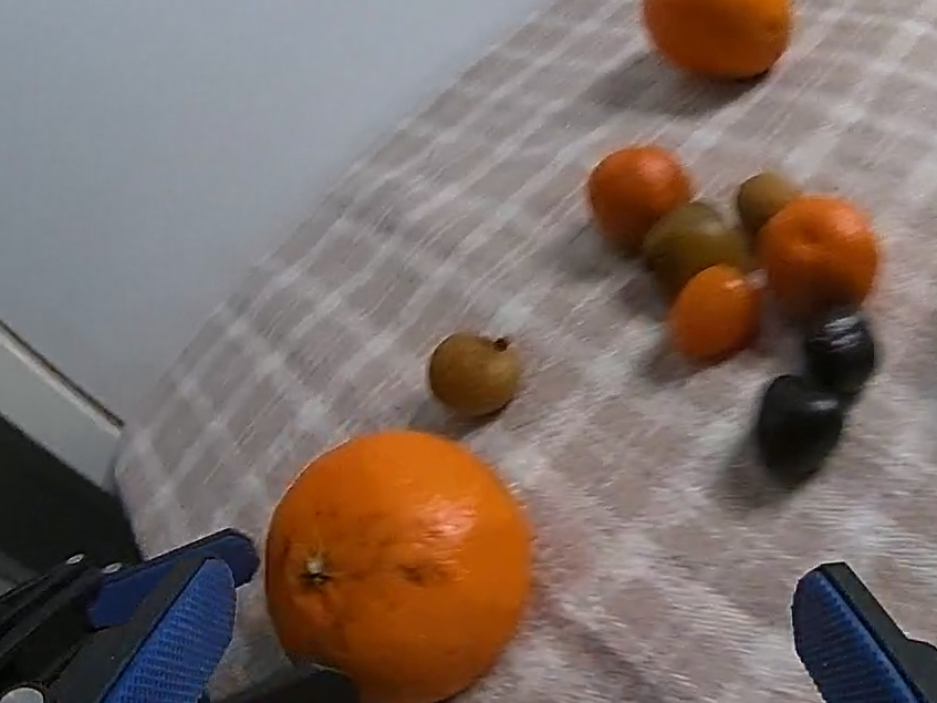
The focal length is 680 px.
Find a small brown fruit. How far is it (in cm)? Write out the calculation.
Location: (475, 373)
Edges: (427, 368), (519, 382)
Size in the image = sqrt((519 - 427)^2 + (382 - 368)^2) = 93 px
True size ≈ 3.0 cm
Distance = focal length * true size / size in the image = 680 * 3.0 / 93 = 21.9 cm
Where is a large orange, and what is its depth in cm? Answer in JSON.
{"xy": [401, 548], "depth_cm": 14.1}
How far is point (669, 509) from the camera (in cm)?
18.0
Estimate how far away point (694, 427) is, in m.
0.192
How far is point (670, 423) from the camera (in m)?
0.197
